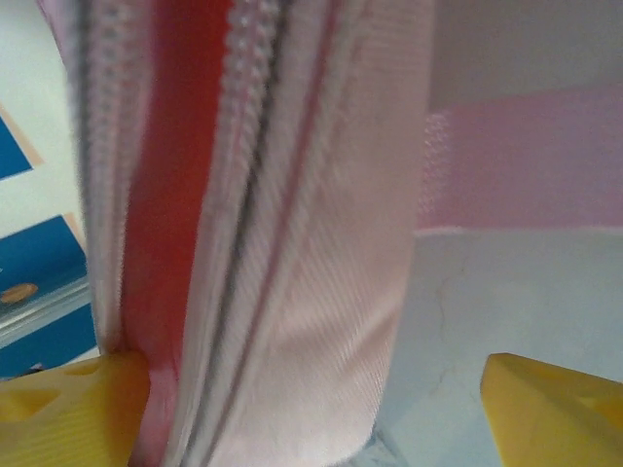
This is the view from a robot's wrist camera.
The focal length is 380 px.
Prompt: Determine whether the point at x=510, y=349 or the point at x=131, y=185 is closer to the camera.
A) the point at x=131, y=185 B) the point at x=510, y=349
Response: A

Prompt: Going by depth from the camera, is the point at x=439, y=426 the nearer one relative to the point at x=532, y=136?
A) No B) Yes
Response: A

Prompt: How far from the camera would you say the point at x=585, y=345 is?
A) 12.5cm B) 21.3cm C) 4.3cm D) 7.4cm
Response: A

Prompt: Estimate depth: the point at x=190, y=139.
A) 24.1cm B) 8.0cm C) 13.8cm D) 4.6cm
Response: B

